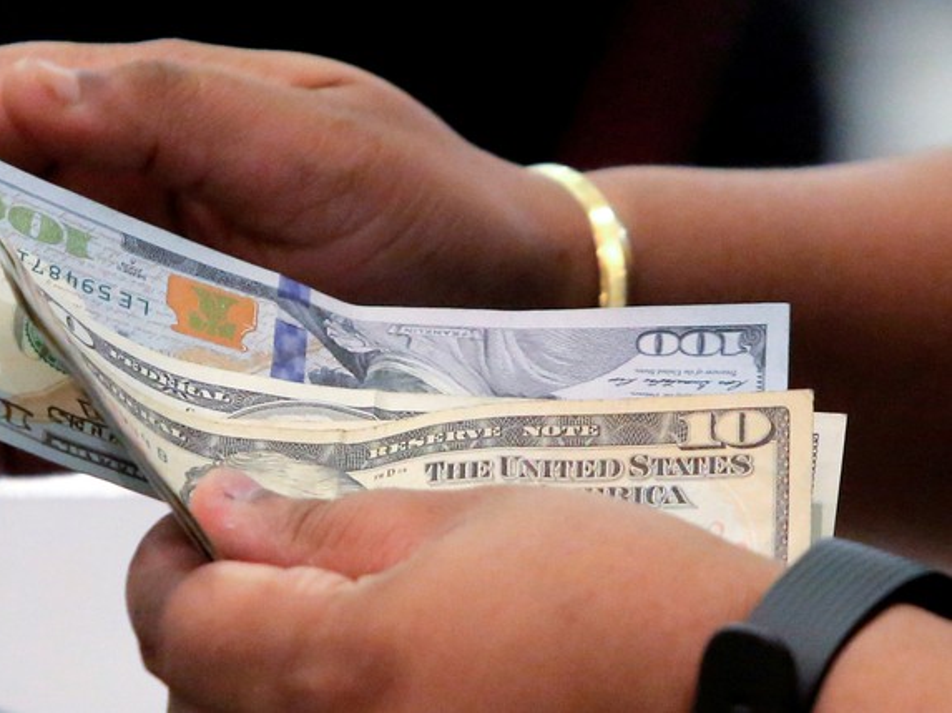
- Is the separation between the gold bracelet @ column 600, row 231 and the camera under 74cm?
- Yes.
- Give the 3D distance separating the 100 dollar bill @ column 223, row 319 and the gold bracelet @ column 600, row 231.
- Approximately 8.0cm.
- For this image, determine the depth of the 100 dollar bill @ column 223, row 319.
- Approximately 38.4cm.
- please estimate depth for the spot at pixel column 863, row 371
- Approximately 43.0cm.
